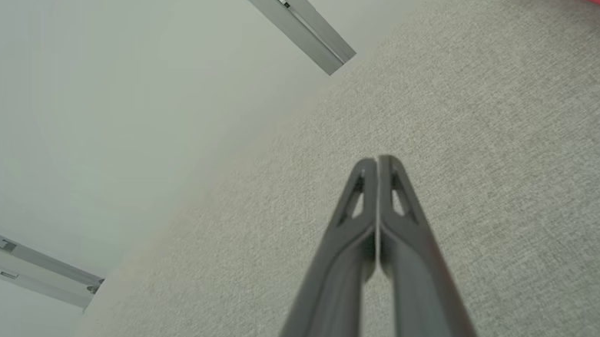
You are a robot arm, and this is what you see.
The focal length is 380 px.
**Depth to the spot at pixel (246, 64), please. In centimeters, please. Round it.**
77 centimeters.

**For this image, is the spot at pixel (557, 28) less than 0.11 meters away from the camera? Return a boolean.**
False

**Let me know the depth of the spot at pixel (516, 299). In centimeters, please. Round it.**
15 centimeters.

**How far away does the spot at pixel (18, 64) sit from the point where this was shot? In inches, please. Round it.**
32 inches.

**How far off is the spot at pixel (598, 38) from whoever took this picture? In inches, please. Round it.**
7 inches.

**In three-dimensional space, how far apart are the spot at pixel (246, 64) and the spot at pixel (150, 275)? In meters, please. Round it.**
0.44 meters.

